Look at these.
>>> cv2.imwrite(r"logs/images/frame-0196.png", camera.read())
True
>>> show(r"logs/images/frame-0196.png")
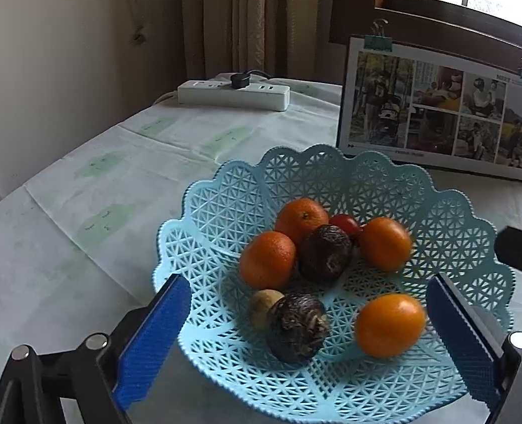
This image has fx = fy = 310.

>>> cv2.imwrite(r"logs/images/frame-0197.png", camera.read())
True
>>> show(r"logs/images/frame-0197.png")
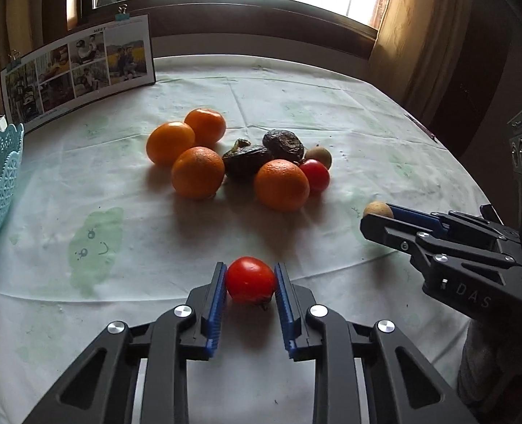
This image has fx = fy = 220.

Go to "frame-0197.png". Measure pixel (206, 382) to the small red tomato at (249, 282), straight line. ~6.0 cm
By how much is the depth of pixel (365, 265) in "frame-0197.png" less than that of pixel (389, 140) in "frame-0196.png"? 18.1 cm
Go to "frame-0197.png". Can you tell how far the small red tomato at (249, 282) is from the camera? ~10.6 cm
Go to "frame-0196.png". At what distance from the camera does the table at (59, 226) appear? ~25.8 cm
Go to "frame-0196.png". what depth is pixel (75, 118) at ~61.2 cm
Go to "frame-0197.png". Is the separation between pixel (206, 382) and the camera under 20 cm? yes
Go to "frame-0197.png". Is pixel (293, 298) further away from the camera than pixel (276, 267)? no
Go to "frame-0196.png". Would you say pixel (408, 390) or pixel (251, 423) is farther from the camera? pixel (251, 423)
